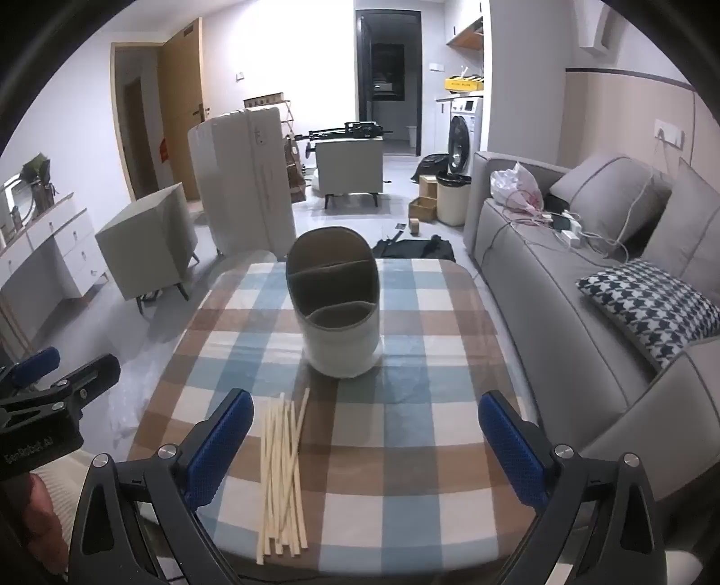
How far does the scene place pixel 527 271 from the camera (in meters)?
0.691

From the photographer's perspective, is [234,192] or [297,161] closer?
[234,192]

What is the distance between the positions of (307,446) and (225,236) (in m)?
1.079

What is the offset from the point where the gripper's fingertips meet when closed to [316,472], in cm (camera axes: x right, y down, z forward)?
(-6.1, 14.9, 15.2)

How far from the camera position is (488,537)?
0.682 feet

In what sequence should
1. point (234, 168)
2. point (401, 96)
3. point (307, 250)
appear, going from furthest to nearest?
1. point (401, 96)
2. point (234, 168)
3. point (307, 250)

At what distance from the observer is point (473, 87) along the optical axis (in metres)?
1.395

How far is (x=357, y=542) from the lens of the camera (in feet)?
0.711

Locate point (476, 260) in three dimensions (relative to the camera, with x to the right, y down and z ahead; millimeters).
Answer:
(482, -232, 1160)

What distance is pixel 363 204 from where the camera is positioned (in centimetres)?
183.3

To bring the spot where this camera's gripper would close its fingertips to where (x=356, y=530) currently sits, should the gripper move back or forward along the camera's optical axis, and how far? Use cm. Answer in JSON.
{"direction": "forward", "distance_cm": 9.9}

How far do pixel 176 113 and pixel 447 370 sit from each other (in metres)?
3.266

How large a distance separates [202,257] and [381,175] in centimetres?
121.1

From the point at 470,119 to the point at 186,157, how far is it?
268.3cm

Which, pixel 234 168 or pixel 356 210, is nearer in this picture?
pixel 234 168

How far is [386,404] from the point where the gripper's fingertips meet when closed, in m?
0.239

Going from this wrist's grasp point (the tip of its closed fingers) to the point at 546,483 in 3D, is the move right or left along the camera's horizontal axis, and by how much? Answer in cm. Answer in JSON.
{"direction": "right", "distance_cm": 5.0}

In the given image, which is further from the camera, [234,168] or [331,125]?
[331,125]

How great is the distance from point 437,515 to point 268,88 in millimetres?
3160

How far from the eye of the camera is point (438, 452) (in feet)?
0.973

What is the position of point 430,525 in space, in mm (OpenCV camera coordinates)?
(67, 229, 229)

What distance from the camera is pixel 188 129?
1.867 m

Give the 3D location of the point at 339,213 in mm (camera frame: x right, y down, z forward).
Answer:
(-189, -653, 1731)

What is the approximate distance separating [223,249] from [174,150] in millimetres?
2255

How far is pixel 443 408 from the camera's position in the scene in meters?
0.342

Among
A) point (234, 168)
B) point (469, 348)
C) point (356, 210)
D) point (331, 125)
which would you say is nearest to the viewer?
point (469, 348)

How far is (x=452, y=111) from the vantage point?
5.473ft
